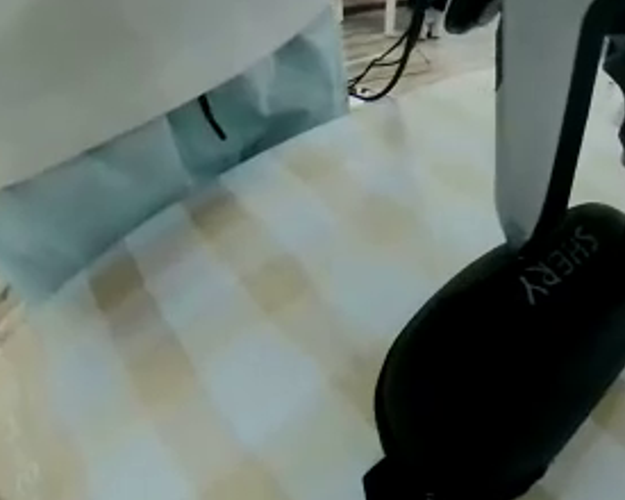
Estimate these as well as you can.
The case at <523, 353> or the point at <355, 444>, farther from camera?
the point at <355, 444>

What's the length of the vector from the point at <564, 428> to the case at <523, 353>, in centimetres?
about 2.7 centimetres

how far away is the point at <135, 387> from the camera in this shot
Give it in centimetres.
about 15.7 centimetres

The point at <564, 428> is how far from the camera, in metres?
about 0.071 metres

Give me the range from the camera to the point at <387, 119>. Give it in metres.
about 0.278 metres

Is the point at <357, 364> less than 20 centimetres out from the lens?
yes

